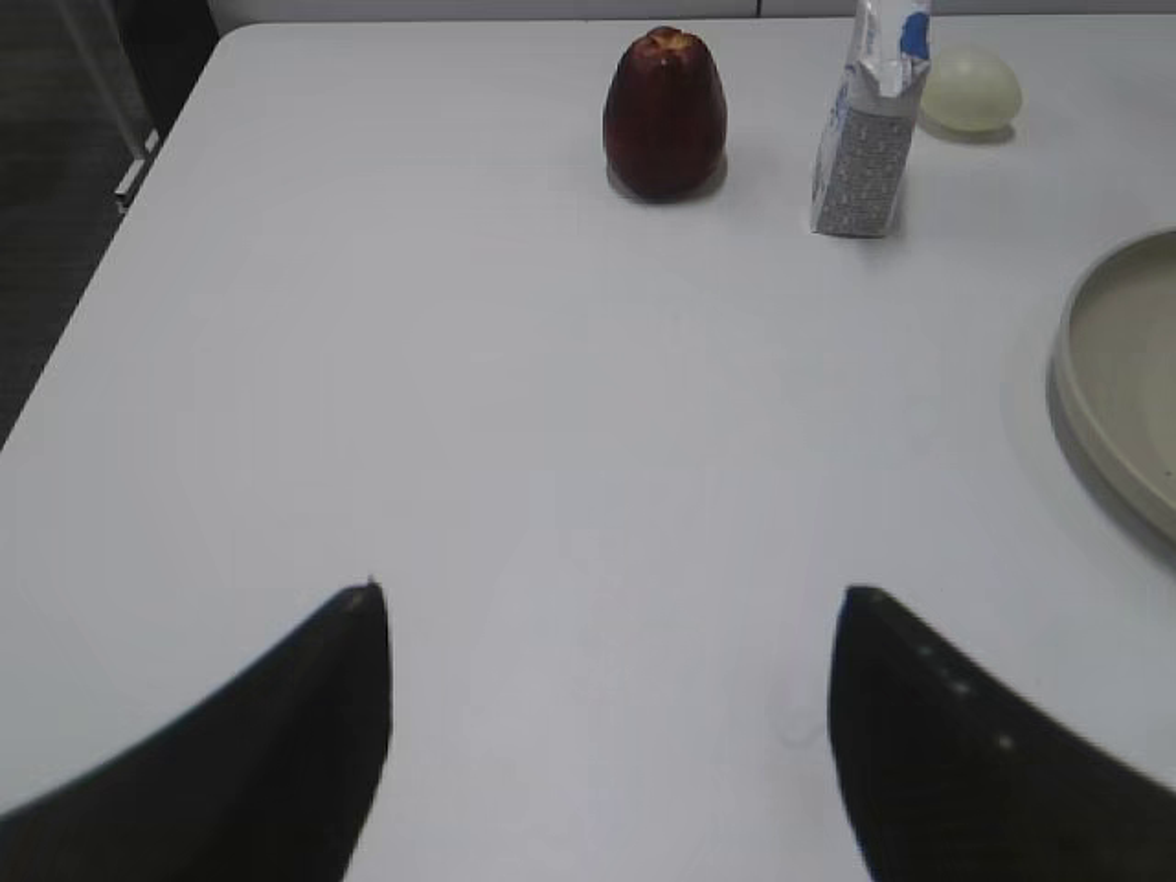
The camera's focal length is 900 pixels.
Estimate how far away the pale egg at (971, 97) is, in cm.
50.8
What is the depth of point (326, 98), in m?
0.584
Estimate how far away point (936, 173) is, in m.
0.536
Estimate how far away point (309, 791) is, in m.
0.092
